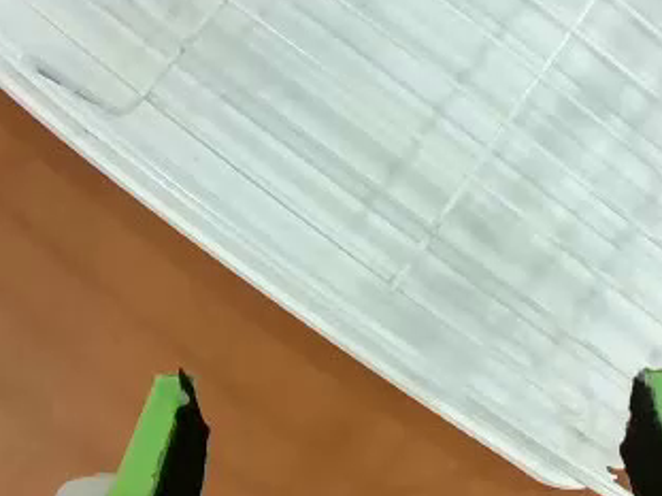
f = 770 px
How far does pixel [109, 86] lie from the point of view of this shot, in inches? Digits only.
11.9
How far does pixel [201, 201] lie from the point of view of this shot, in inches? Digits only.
11.6
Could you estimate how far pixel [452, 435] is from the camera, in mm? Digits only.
308
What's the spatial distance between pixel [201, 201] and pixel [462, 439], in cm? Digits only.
14.1
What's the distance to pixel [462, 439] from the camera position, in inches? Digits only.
12.1
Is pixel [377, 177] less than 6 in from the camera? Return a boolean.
false
